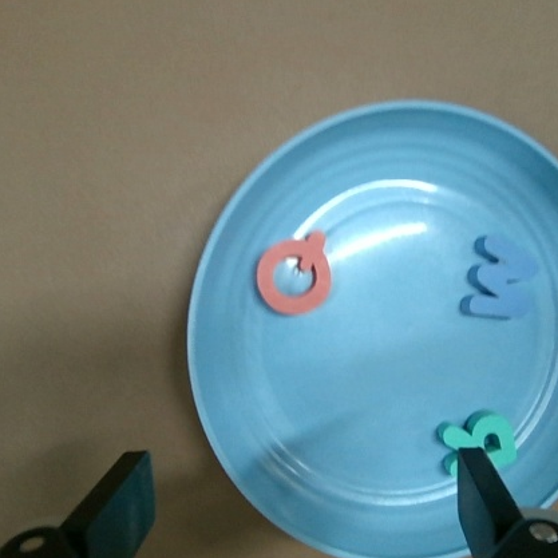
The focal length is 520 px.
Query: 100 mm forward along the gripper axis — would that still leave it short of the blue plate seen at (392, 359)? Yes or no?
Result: No
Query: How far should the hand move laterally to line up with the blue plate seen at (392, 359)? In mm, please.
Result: right 36
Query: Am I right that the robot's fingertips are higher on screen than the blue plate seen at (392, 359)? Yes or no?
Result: No
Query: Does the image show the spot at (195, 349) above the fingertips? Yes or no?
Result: Yes
